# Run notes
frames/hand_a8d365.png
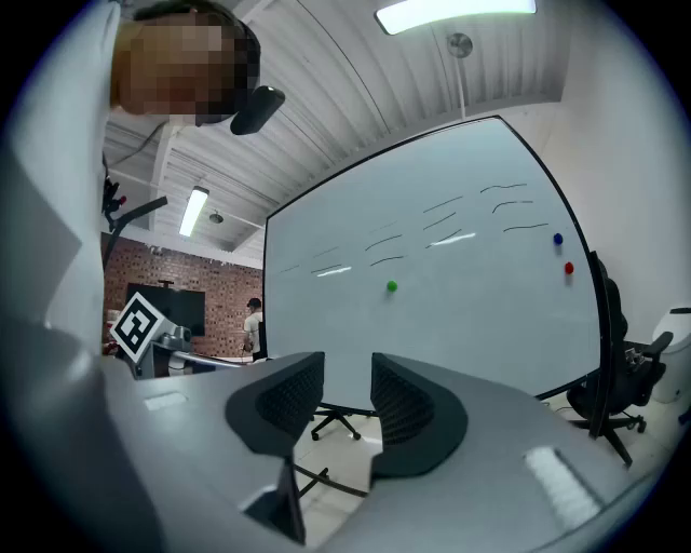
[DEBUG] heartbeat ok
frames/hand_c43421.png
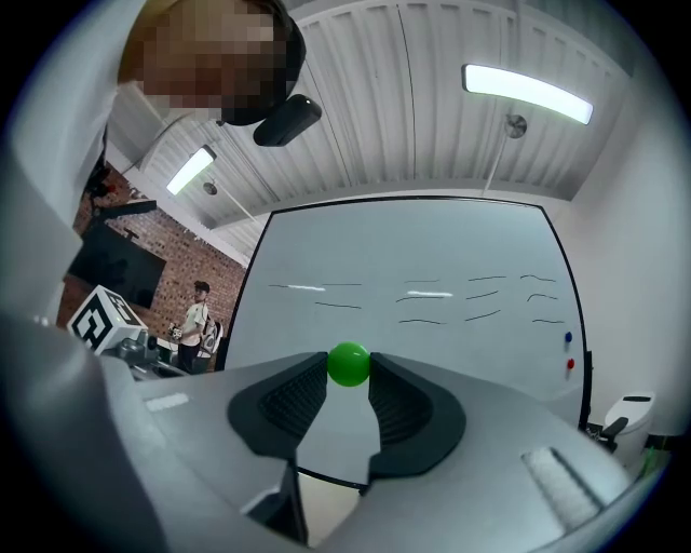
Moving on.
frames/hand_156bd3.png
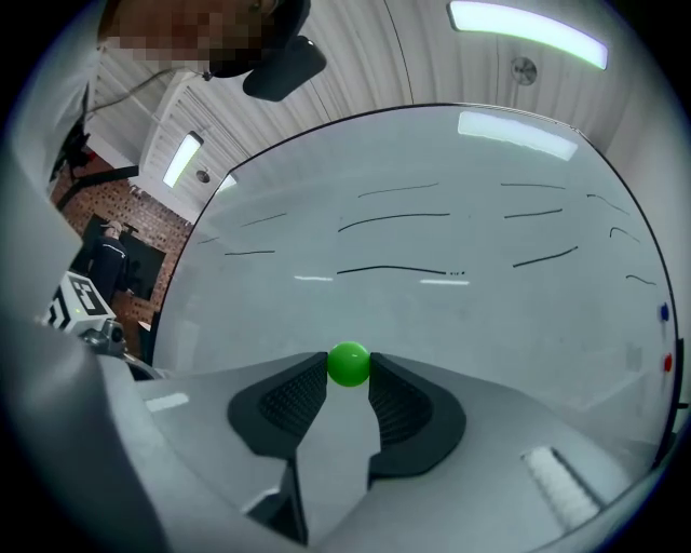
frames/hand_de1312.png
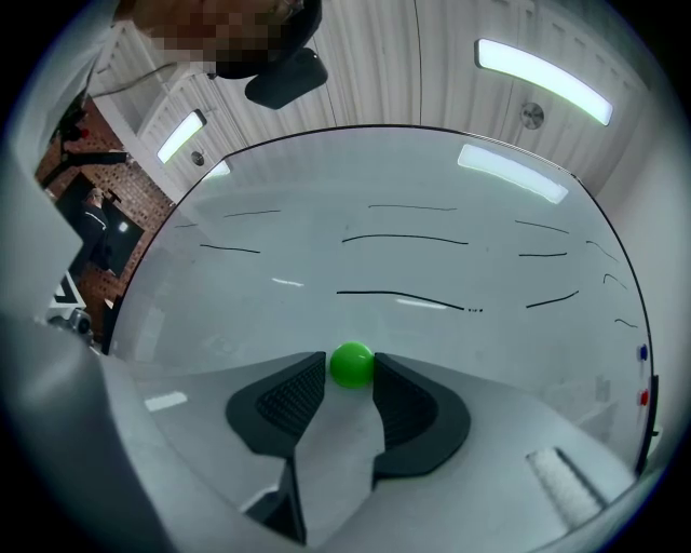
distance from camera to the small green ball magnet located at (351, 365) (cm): 9.4
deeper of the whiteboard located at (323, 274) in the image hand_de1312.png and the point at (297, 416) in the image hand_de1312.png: whiteboard located at (323, 274) in the image hand_de1312.png
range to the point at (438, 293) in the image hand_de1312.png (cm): 11.1
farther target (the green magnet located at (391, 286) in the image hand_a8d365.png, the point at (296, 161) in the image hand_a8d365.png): point at (296, 161) in the image hand_a8d365.png
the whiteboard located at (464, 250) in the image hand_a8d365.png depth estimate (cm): 35.7
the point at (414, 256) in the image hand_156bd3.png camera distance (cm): 13.1
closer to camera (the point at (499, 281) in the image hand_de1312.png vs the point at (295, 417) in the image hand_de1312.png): point at (295, 417) in the image hand_de1312.png
